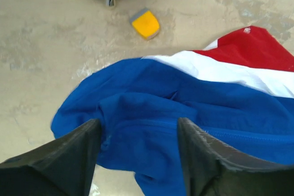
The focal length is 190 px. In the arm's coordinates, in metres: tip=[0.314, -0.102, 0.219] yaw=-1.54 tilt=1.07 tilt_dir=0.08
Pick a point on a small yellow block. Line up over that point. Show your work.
Small yellow block: at (145, 24)
Going straight down, the gripper lands at: (150, 128)
Error right in the image ~ -0.015 m
Error up in the image ~ 0.196 m
Image right, in the arm's axes = (cos(yaw), sin(yaw)) = (cos(-1.54), sin(-1.54)) = (0.031, -1.000)
Image up, in the arm's axes = (-sin(yaw), cos(yaw)) = (1.000, 0.031)
Move = error right * image right + error up * image up = -0.015 * (0.031, -1.000) + 0.196 * (1.000, 0.031) = (0.196, 0.021) m
New position = tip + move = (0.314, -0.102) + (0.196, 0.021) = (0.510, -0.081) m
Length of the move = sqrt(0.196**2 + 0.021**2) = 0.197 m
Lined up already (within 0.02 m)? 0.197 >= 0.02, so no
